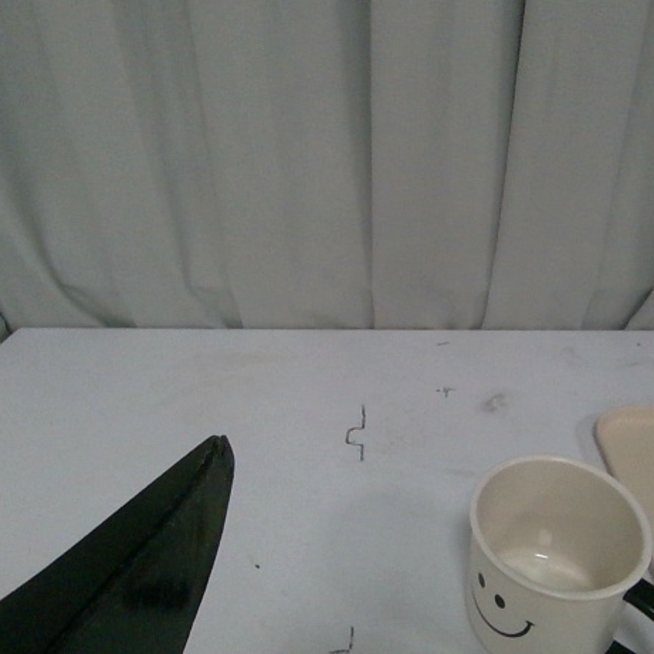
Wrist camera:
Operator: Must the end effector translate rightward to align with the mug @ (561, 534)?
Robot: Yes
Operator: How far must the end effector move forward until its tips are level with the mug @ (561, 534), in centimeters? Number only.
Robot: 17.6
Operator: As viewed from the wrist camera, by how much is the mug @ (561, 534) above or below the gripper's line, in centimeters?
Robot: down by 23.9
